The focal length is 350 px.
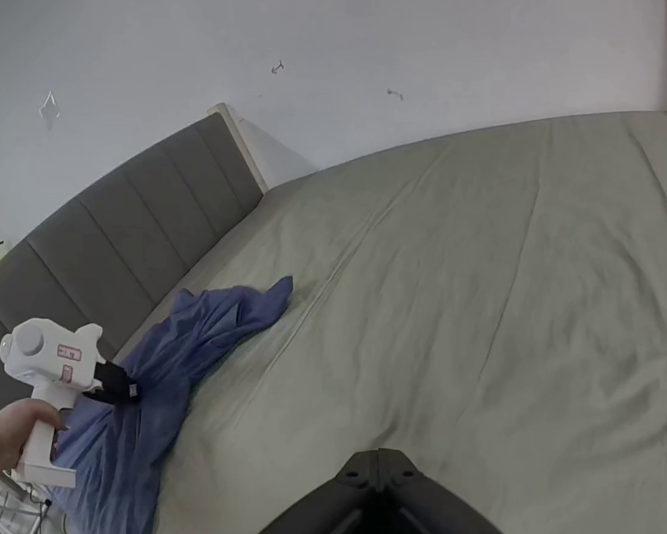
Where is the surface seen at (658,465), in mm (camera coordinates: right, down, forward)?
(228, 134, 138)

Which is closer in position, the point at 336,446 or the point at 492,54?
the point at 336,446

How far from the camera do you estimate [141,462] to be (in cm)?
36.4

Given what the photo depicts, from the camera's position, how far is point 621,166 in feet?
1.537

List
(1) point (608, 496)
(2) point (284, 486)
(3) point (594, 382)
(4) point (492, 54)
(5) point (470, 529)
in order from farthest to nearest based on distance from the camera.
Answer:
(4) point (492, 54), (2) point (284, 486), (3) point (594, 382), (1) point (608, 496), (5) point (470, 529)

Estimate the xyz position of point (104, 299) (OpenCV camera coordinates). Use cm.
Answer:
(-54.9, 5.9, 71.5)

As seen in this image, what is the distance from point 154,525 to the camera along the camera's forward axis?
282mm

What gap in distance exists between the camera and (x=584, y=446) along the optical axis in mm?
184

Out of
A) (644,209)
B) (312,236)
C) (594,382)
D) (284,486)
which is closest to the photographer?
(594,382)

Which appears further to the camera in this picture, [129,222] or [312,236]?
[129,222]

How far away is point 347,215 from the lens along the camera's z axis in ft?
2.367

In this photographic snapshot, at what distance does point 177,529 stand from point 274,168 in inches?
47.26

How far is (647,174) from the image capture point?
1.365 feet

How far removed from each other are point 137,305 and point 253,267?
35.3 centimetres

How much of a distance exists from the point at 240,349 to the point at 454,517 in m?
0.460

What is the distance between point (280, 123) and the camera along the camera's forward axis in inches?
45.78

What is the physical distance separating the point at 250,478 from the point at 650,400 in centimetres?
37.3

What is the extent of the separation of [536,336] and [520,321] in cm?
2.7

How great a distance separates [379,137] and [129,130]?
1.164m

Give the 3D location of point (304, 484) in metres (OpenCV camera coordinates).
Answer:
(-0.030, 0.191, 0.265)

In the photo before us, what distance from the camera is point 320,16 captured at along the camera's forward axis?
89.3 cm

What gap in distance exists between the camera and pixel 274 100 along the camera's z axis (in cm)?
111.6

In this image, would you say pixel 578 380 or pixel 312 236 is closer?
pixel 578 380
